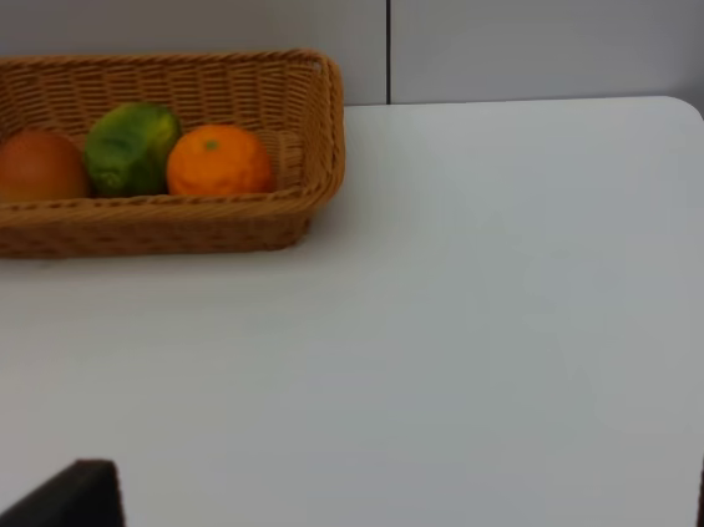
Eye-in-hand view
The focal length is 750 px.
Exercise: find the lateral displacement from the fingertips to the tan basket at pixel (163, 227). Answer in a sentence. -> In the left-right direction, the tan basket at pixel (163, 227) is displaced from the claw by 150 millimeters to the left.
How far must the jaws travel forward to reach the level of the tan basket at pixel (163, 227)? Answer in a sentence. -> The along-axis distance from the fingertips to the tan basket at pixel (163, 227) works out to 384 millimeters.
